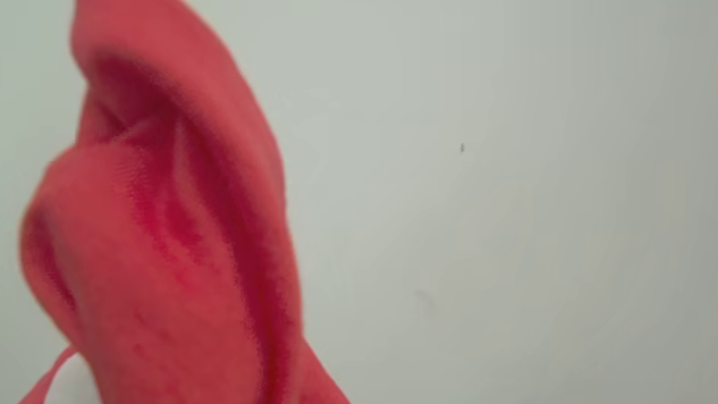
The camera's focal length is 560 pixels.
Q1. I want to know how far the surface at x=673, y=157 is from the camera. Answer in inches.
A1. Approximately 23.0 inches.

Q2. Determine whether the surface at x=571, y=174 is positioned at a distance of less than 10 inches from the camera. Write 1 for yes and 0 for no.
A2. 0

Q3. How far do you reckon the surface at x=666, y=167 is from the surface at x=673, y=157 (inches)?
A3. Approximately 0.4 inches.

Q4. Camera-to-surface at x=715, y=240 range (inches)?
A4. Estimated at 23.3 inches.

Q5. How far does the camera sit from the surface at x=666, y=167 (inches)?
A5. I'd estimate 23.0 inches.

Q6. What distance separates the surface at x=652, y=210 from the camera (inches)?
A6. That's 23.2 inches.

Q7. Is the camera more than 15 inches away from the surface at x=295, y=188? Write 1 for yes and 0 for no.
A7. 1

